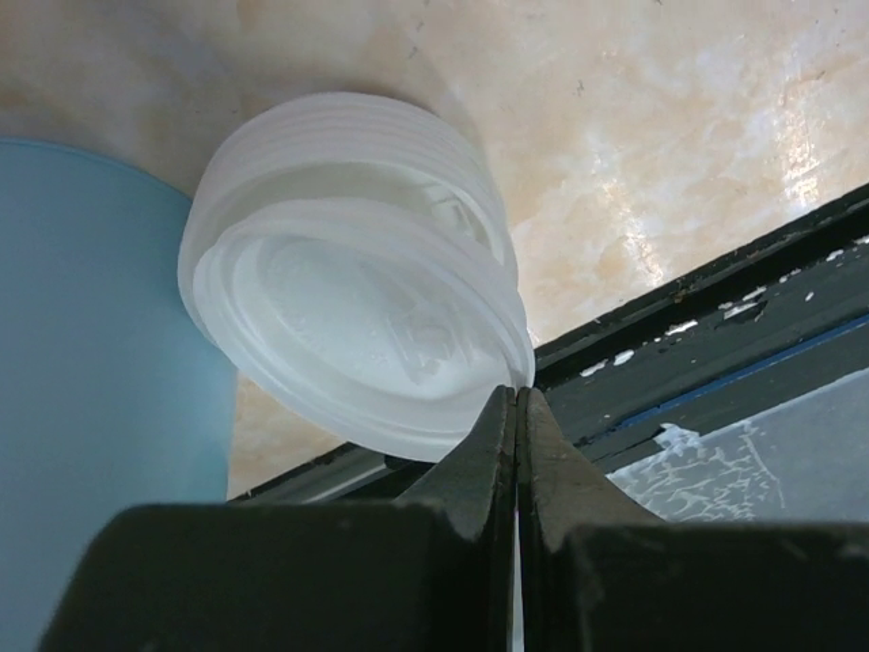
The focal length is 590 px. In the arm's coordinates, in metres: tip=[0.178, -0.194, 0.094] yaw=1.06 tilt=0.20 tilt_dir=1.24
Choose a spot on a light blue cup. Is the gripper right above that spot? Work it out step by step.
Light blue cup: at (53, 368)
Spot straight below the gripper: (469, 207)
Error right in the image ~ -0.100 m
Error up in the image ~ 0.024 m, after correcting for the viewing angle (in raw pixels, the point is below the landing spot)
Image right, in the arm's axes = (cos(yaw), sin(yaw)) = (cos(1.06), sin(1.06)) = (0.489, 0.872)
Image up, in the arm's axes = (-sin(yaw), cos(yaw)) = (-0.872, 0.489)
Move = error right * image right + error up * image up = -0.100 * (0.489, 0.872) + 0.024 * (-0.872, 0.489) = (-0.070, -0.075) m
Target = tip + move = (0.178, -0.194) + (-0.070, -0.075) = (0.108, -0.269) m
Distance to move = sqrt((-0.070)**2 + (-0.075)**2) = 0.103 m
Lined up (within 0.02 m)? 0.103 >= 0.02, so no
